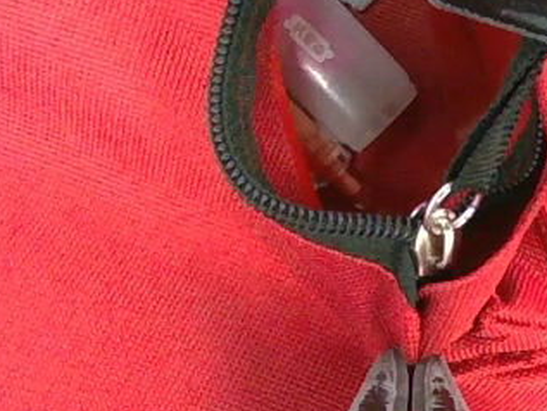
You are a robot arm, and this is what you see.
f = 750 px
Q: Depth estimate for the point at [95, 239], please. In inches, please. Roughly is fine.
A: approx. 6 in
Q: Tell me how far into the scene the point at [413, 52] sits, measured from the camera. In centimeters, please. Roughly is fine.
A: approx. 18 cm
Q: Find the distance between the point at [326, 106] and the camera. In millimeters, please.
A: approx. 170 mm
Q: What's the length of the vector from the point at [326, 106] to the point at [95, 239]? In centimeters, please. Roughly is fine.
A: approx. 6 cm
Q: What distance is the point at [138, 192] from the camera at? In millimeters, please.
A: approx. 161 mm
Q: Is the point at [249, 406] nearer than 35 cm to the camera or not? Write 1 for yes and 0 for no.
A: 1
